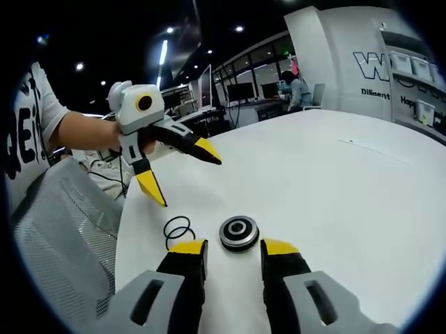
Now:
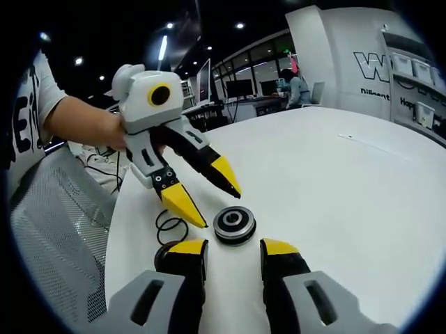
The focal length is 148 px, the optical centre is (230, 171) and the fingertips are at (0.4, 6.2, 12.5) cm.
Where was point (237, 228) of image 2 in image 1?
[241, 237]
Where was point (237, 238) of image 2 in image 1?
[242, 245]
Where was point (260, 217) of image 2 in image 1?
[260, 218]
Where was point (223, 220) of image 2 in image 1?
[228, 230]
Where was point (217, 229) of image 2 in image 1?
[223, 237]
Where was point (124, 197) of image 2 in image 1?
[130, 204]
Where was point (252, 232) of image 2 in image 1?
[255, 240]
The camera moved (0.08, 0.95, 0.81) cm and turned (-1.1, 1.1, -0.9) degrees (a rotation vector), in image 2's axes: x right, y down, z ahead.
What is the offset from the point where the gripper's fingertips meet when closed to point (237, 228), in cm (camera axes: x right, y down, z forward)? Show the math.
In image 1: (241, 237)
Lens distortion: small
Corrected for the turn = (241, 237) rotated by (1.1, -1.1, 0.9) degrees = (237, 234)
Disparity in y = 234 - 228 = 6 px, too small to triangulate
Depth: about 13.1 cm
Right of the camera: about 0.7 cm
Down from the camera: about 5.4 cm
From the fingertips = (right, down, depth) - fingertips = (0.7, 5.4, 13.1) - (0.4, 6.2, 12.5) = (0.3, -0.8, 0.6) cm
Would closing now pinch that exact spot? maybe
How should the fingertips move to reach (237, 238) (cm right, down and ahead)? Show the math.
In image 1: (242, 245)
Lens distortion: small
Corrected for the turn = (242, 245) rotated by (1.1, -1.1, 0.9) degrees = (238, 242)
Disparity in y = 242 - 238 = 4 px, too small to triangulate
Depth: about 12.6 cm
Right of the camera: about 0.7 cm
Down from the camera: about 6.2 cm
From the fingertips = (right, down, depth) - fingertips = (0.7, 6.2, 12.6) - (0.4, 6.2, 12.5) = (0.3, 0.0, 0.1) cm
Would closing now pinch that exact spot? yes
